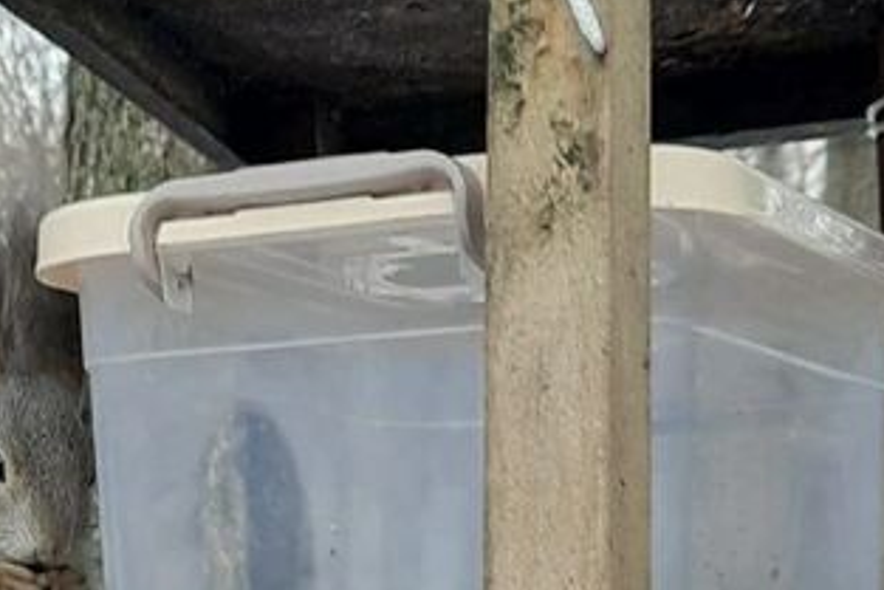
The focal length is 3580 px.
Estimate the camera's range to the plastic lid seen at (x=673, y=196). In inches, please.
41.8 in
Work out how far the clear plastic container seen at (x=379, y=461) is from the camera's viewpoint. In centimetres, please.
112.3 cm
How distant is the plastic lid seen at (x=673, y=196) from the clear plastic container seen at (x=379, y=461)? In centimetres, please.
12.6 cm
